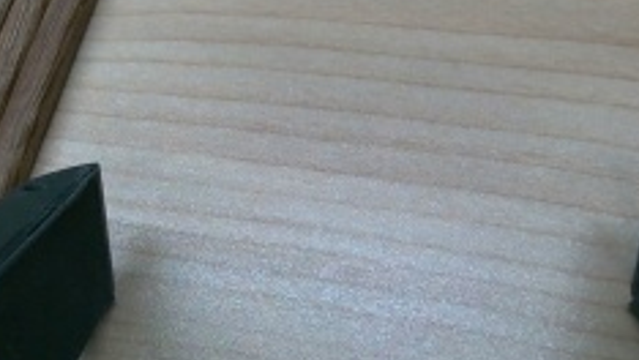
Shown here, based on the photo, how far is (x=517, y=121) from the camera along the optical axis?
113 mm

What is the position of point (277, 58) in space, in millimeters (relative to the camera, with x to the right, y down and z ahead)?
(-8, -24, 118)

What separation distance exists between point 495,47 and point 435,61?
1.3cm

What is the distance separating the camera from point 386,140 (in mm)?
111

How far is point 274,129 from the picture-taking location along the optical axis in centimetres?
11.2

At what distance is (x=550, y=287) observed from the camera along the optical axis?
0.330 feet

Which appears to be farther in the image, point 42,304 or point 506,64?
point 506,64

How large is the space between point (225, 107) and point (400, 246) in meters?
0.042

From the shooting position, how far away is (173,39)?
0.120m

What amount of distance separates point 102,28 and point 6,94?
0.077ft

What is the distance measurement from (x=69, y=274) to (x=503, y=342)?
67mm

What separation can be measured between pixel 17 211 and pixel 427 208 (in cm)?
6.5

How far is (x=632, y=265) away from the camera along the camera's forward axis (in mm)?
102

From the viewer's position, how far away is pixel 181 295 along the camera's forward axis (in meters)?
0.100

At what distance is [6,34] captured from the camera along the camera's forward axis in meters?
0.113

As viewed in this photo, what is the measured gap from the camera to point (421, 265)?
0.102 metres

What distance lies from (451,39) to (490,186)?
33mm

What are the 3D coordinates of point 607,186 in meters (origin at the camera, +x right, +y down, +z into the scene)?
(0.052, 0.001, 0.108)

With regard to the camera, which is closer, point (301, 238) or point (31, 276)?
point (31, 276)

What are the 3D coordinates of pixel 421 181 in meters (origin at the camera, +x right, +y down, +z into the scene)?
(0.019, 0.000, 0.108)

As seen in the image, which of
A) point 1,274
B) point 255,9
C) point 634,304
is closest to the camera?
point 1,274

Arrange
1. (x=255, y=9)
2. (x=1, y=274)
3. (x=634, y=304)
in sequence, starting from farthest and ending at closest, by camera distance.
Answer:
(x=255, y=9)
(x=634, y=304)
(x=1, y=274)

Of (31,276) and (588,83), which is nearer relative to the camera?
(31,276)
